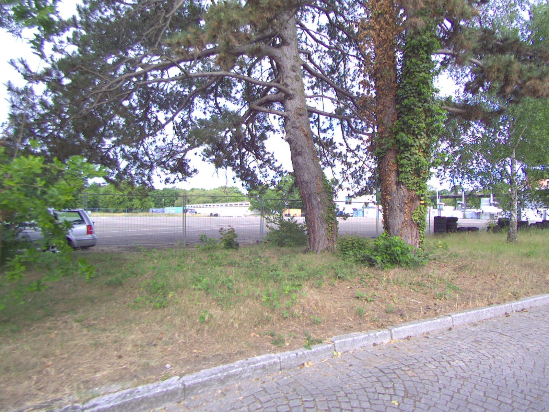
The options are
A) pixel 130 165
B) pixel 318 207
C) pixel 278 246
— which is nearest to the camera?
pixel 318 207

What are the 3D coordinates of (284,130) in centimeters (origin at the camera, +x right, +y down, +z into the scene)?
(28, -202, 949)

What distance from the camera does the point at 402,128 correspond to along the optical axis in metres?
7.45

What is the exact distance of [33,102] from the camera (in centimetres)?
628

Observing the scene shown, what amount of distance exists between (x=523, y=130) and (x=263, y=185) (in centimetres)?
1156

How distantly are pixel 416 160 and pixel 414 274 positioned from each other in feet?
7.78

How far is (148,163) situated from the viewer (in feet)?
42.8

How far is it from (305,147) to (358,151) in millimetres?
5239

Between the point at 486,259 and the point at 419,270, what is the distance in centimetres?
280

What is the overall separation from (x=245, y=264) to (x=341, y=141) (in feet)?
25.7

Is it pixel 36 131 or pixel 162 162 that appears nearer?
pixel 36 131

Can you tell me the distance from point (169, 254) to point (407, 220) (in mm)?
5747

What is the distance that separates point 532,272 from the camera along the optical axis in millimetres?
7444

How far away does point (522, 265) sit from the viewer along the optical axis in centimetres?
789

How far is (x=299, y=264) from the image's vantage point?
674 centimetres

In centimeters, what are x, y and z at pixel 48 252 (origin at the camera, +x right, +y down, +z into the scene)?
(-271, 53, 408)

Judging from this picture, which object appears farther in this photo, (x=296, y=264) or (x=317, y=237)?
(x=317, y=237)

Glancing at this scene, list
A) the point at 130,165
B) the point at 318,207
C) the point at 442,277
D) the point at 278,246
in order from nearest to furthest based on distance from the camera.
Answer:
1. the point at 442,277
2. the point at 318,207
3. the point at 278,246
4. the point at 130,165

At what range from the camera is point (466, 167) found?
594 inches

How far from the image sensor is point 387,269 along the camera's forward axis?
267 inches

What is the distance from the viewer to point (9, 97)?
19.1 feet

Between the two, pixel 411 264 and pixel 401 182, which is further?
pixel 401 182

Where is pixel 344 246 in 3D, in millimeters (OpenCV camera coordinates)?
(1630, 906, 7852)
